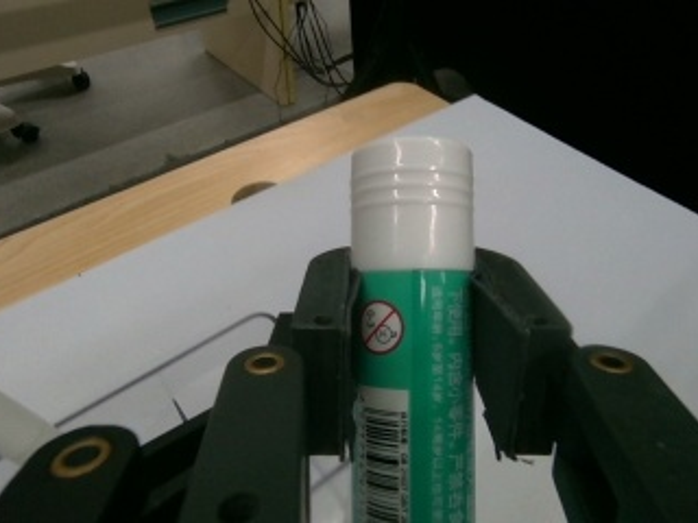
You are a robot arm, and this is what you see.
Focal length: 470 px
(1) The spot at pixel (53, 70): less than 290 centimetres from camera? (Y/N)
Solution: Y.
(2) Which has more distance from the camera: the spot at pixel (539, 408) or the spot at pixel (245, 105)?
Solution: The spot at pixel (245, 105).
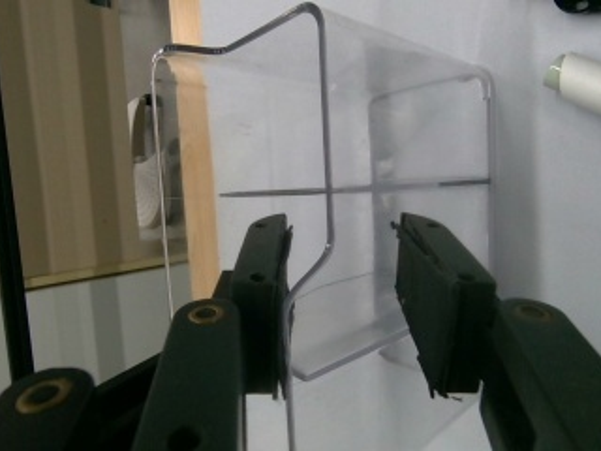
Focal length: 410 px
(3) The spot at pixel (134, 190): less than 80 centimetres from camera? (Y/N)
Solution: N.
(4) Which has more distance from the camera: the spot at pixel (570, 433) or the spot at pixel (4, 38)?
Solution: The spot at pixel (4, 38).
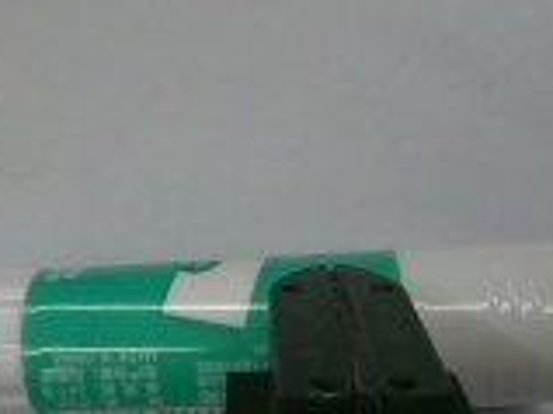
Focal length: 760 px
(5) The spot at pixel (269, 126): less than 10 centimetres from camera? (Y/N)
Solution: N.
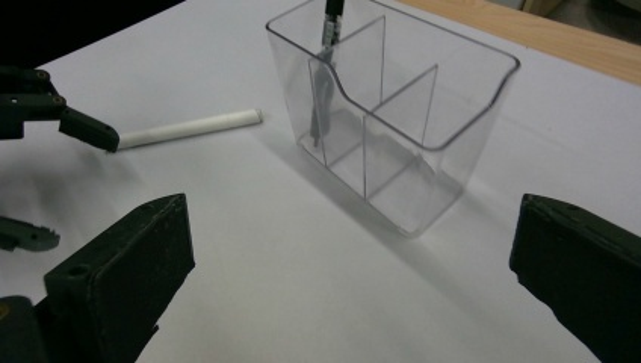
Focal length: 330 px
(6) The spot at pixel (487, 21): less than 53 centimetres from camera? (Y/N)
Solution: Y.
